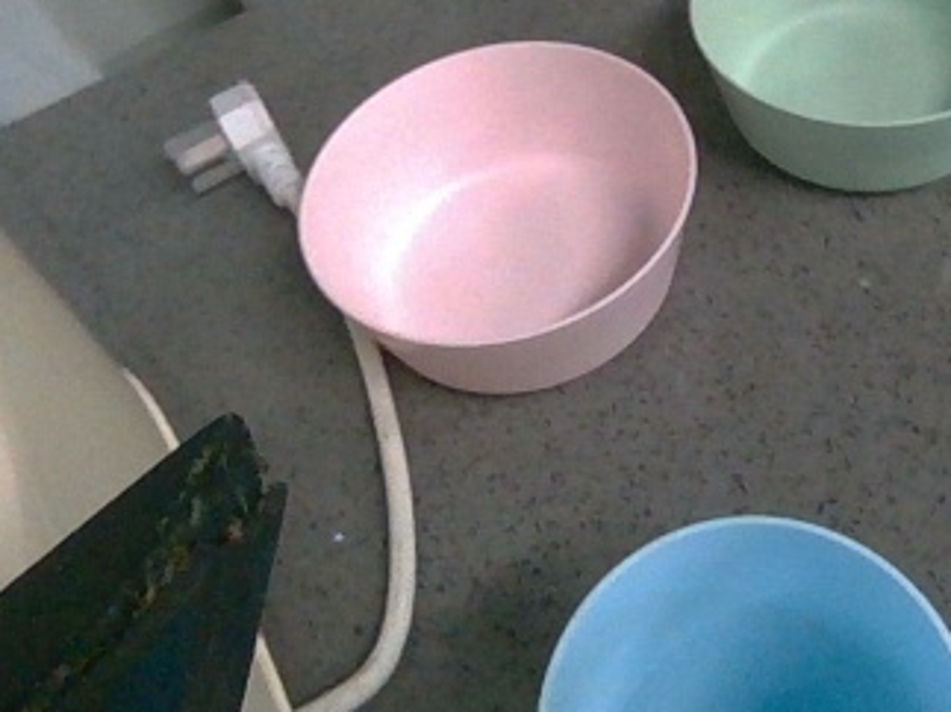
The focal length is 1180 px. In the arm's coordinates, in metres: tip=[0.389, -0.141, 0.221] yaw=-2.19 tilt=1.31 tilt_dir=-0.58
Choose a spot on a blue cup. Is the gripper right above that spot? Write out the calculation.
Blue cup: pixel (758, 704)
Going straight down, the gripper lands: below the picture
Error right in the picture ≈ -0.003 m
Error up in the picture ≈ 0.048 m
Picture right, in the arm's axes = (cos(yaw), sin(yaw)) = (cos(-2.19), sin(-2.19)) = (-0.580, -0.814)
Picture up, in the arm's axes = (-sin(yaw), cos(yaw)) = (0.814, -0.580)
Move = error right · picture right + error up · picture up = -0.003 · (-0.580, -0.814) + 0.048 · (0.814, -0.580) = (0.041, -0.025) m
Target = tip + move = (0.389, -0.141) + (0.041, -0.025) = (0.430, -0.166) m
Length of the move = √(0.041² + (-0.025)²) = 0.048 m
Lined up (within 0.02 m)? 0.048 ≥ 0.02, so no
